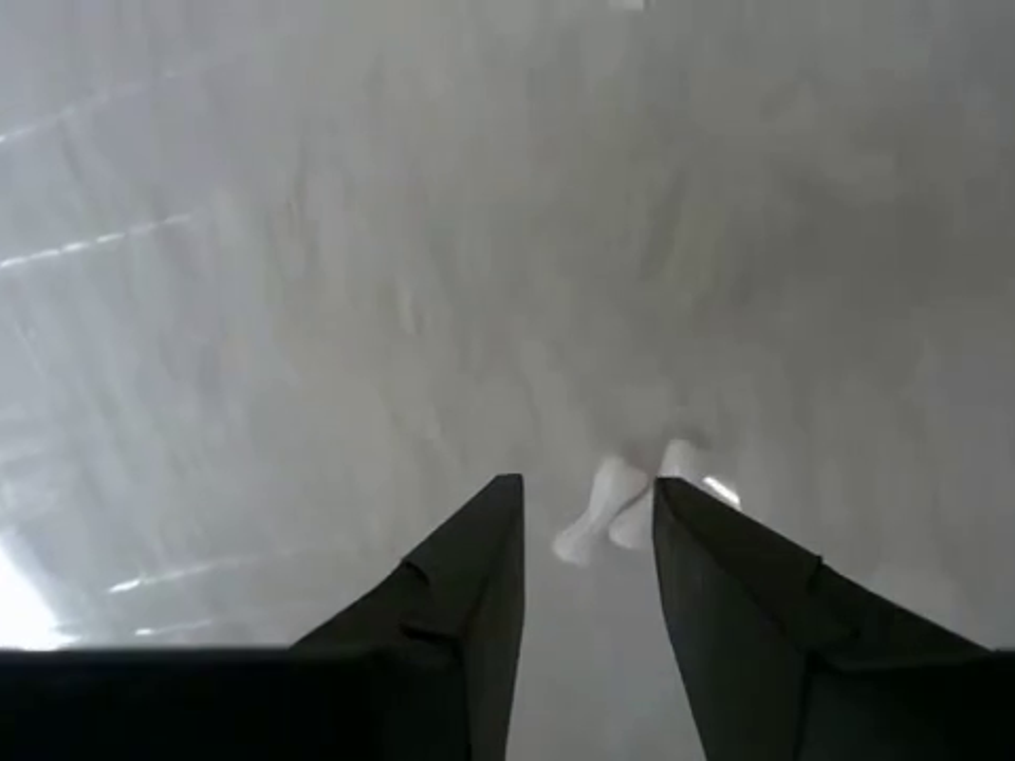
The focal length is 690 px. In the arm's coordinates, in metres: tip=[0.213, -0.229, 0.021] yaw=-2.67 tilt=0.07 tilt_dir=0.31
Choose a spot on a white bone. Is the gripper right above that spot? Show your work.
White bone: at (601, 510)
Spot straight below the gripper: (590, 442)
Error right in the picture ≈ 0.003 m
Error up in the picture ≈ -0.016 m
Picture right, in the arm's axes = (cos(yaw), sin(yaw)) = (cos(-2.67), sin(-2.67)) = (-0.891, -0.454)
Picture up, in the arm's axes = (-sin(yaw), cos(yaw)) = (0.454, -0.891)
Move = error right · picture right + error up · picture up = 0.003 · (-0.891, -0.454) + (-0.016) · (0.454, -0.891) = (-0.010, 0.013) m
Goal = tip + move = (0.213, -0.229) + (-0.010, 0.013) = (0.203, -0.216) m
Distance to move = √((-0.010)² + 0.013²) = 0.016 m
Lined up (within 0.02 m)? 0.016 < 0.02, so yes
